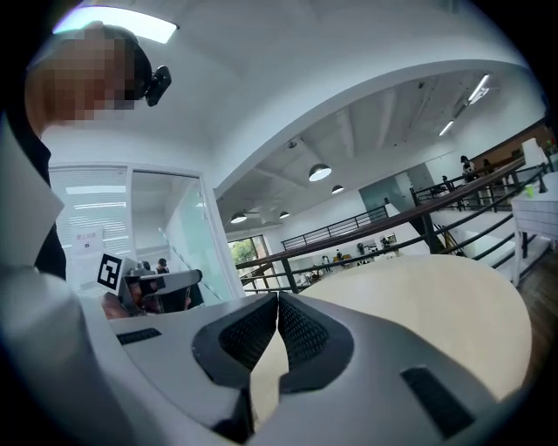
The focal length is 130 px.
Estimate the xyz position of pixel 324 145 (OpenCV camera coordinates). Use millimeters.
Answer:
(1541, -2681, 3957)

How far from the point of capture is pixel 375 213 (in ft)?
17.628

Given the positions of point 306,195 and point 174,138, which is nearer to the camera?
point 174,138

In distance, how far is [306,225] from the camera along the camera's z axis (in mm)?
6924

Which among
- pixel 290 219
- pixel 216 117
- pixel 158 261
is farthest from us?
pixel 290 219

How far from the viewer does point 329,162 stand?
5023 millimetres

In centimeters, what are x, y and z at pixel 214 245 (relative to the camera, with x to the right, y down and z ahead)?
(-81.8, 26.1, 156.5)

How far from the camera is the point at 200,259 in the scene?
1413 mm

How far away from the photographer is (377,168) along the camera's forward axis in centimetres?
485.2

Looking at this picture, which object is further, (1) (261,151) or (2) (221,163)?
(2) (221,163)

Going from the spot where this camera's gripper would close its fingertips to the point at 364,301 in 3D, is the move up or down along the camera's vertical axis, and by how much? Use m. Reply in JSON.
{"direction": "down", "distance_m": 0.277}

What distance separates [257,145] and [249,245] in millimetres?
5568

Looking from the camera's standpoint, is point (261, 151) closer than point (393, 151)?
Yes

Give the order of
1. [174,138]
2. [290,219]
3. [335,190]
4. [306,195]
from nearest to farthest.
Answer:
[174,138], [335,190], [306,195], [290,219]

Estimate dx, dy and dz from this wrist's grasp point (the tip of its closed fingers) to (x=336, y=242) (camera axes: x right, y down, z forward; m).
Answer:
(0.482, 0.095, 0.925)

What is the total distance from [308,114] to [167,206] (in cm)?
179.3

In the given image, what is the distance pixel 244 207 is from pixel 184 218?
374.1cm

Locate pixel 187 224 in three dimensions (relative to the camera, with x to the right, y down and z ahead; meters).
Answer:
(-1.107, -0.005, 1.409)

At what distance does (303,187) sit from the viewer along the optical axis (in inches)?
233.27

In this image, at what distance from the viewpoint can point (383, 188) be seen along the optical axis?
5.134 m

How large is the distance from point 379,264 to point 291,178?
16.002 ft

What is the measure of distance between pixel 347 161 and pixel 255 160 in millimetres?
5571

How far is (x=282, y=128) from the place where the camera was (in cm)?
114.4

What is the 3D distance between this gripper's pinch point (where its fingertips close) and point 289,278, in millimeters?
1381

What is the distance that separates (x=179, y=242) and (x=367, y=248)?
8.492 meters

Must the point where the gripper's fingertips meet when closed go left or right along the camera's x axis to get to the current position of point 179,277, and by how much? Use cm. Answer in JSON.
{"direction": "left", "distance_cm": 16.0}

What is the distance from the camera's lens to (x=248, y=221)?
227.21 inches
